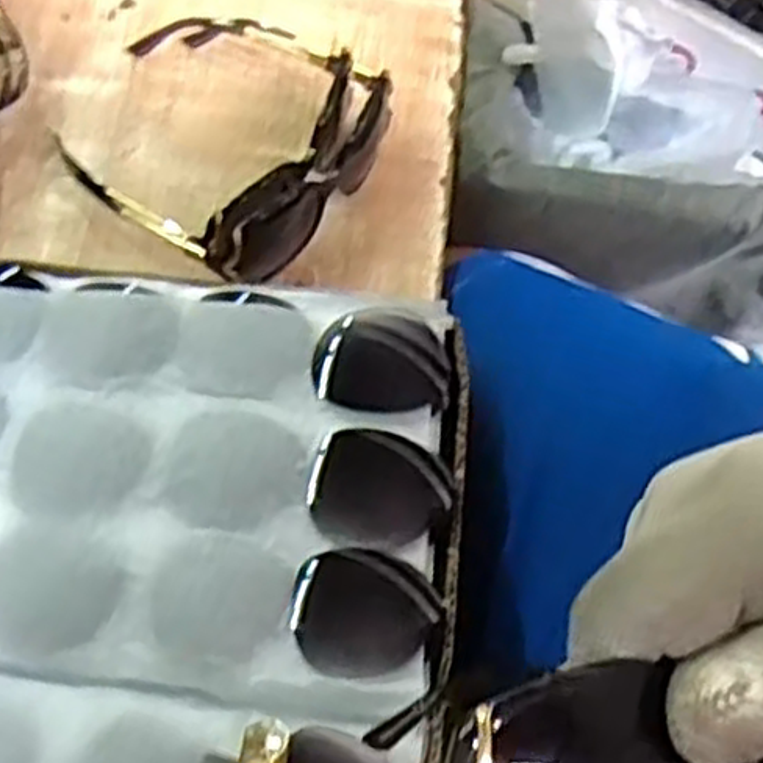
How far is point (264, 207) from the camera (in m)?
0.554
